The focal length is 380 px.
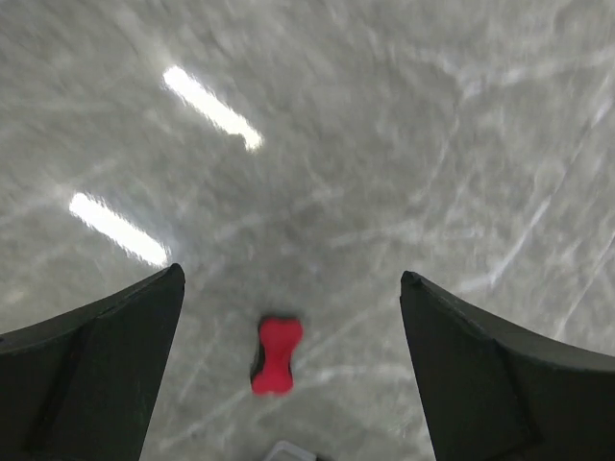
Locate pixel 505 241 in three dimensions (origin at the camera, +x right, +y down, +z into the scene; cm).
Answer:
(19.9, 0.9, 37.2)

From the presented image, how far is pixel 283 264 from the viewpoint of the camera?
33.0 centimetres

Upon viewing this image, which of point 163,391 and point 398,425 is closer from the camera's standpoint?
point 163,391

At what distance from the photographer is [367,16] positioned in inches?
11.81

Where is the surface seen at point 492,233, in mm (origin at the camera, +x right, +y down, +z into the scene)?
(183, 1, 367)

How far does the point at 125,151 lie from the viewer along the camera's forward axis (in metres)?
0.28

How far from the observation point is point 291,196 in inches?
12.55

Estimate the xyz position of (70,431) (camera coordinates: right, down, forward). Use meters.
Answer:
(-0.050, 0.043, 0.080)

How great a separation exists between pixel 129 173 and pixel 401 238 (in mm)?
238

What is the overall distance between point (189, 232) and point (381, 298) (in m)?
0.18

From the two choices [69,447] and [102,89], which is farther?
[102,89]

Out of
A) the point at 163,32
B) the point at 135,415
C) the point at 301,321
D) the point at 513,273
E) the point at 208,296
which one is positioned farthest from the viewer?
the point at 513,273

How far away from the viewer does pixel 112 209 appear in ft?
0.96

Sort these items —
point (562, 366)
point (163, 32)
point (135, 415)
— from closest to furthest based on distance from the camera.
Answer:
point (562, 366) < point (135, 415) < point (163, 32)

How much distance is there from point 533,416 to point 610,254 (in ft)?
1.46

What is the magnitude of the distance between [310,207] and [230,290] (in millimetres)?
100

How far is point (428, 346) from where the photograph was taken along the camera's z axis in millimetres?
121

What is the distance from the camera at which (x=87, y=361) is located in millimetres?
85

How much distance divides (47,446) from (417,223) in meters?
0.32

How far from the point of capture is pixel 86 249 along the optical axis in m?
0.29

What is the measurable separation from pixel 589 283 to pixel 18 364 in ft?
1.63

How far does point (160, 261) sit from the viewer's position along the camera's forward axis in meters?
0.31

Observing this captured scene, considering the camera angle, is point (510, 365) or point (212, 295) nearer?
point (510, 365)
